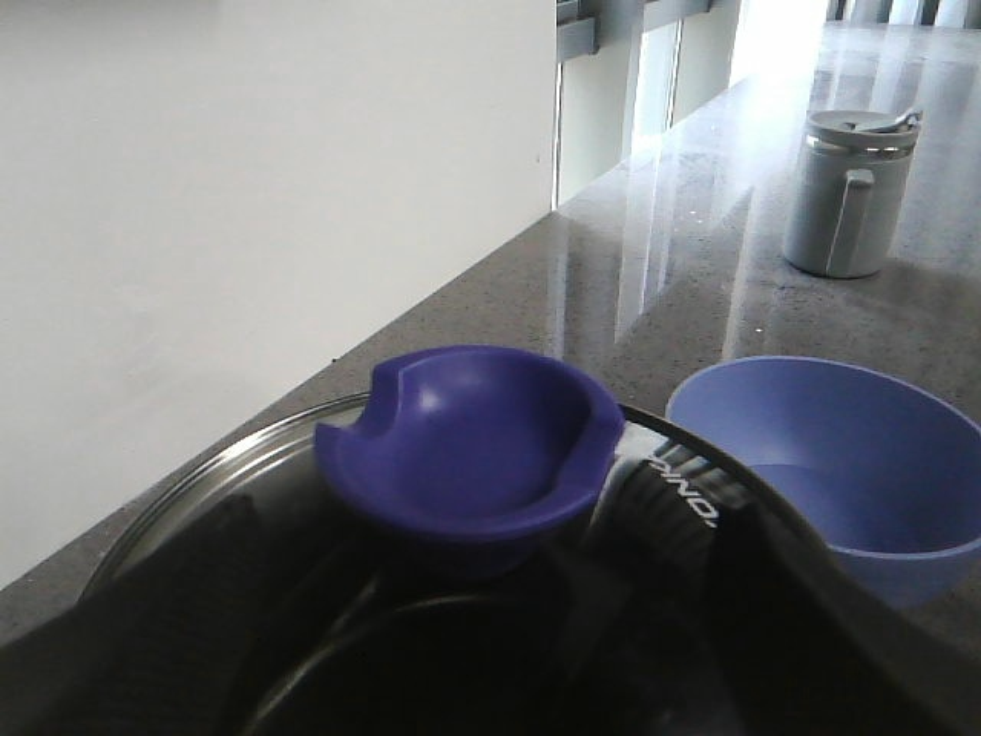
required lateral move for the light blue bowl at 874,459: right
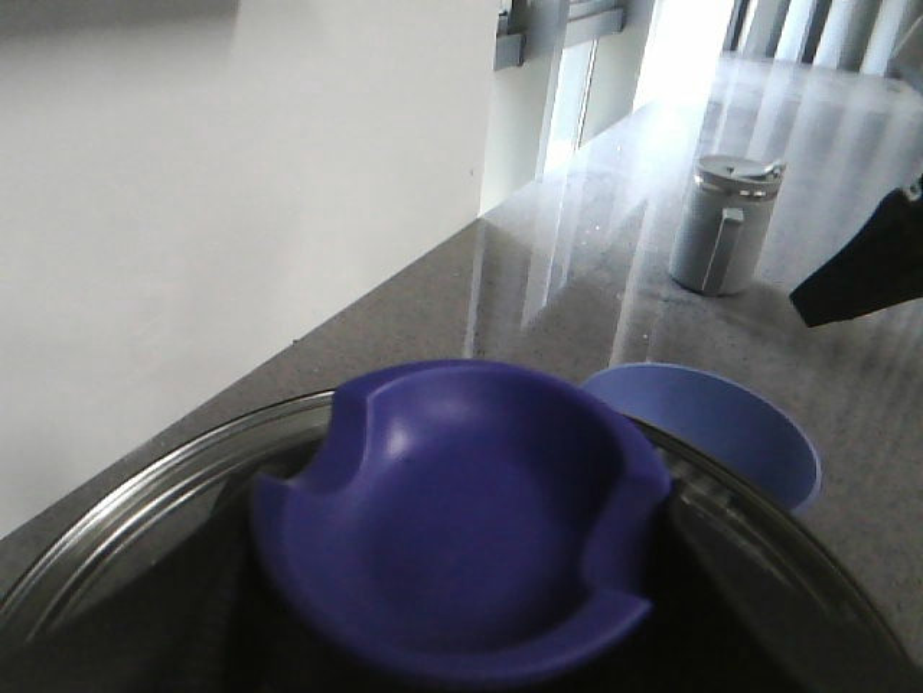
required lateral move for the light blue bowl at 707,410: right
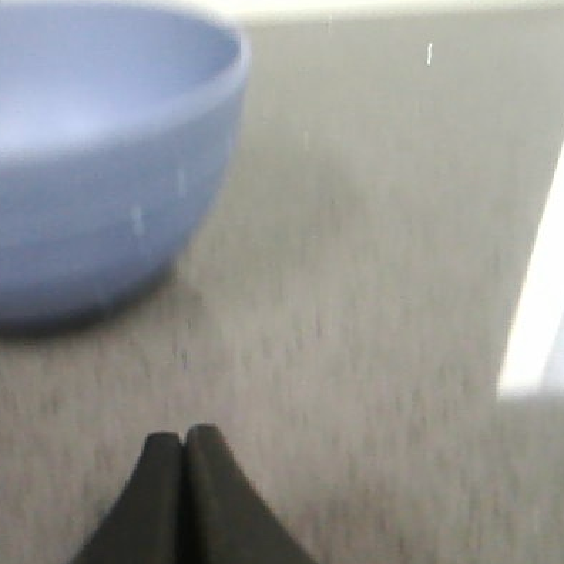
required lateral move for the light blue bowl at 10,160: left
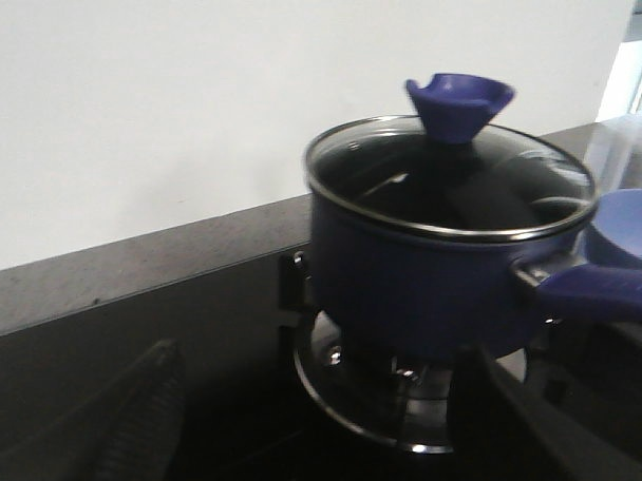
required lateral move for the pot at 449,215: right
